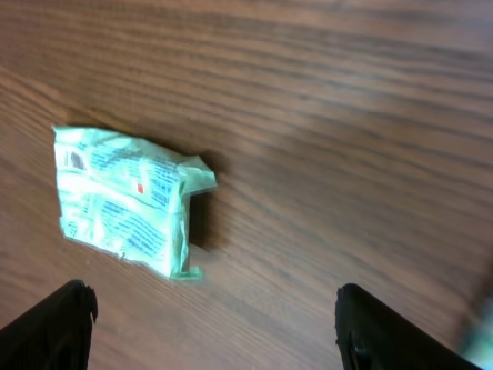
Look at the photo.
From fingertips to the teal packet at <128, 181>, what's the distance, in m? Round it. Roughly 0.12 m.
